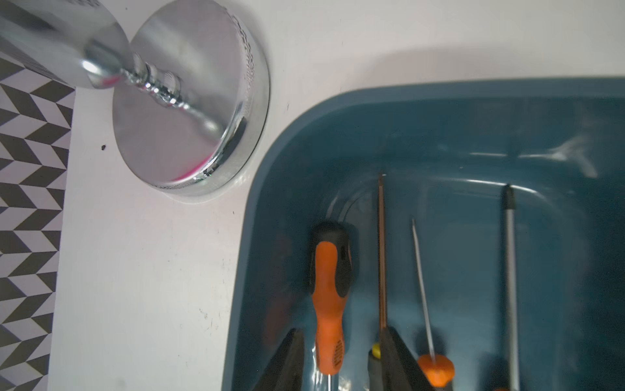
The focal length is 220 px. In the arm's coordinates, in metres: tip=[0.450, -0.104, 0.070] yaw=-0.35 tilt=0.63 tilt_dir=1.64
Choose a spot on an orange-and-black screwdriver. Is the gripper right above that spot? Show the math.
Orange-and-black screwdriver: pixel (330, 287)
Where the gripper would land: (344, 306)
Gap right in the image: about -0.007 m
Gap up in the image: about 0.011 m
Image right, in the arm's axes = (cos(yaw), sin(yaw)) = (cos(-0.35), sin(-0.35)) = (0.939, -0.343)
Image up, in the arm's axes = (-sin(yaw), cos(yaw)) = (0.343, 0.939)
Move = gap right * image right + gap up * image up = -0.007 * (0.939, -0.343) + 0.011 * (0.343, 0.939) = (-0.003, 0.013) m
Goal = tip + move = (0.450, -0.104) + (-0.003, 0.013) = (0.447, -0.091) m
Distance to move = sqrt((-0.003)^2 + 0.013^2) = 0.013 m
Lined up (within 0.02 m)? 0.013 < 0.02, so yes
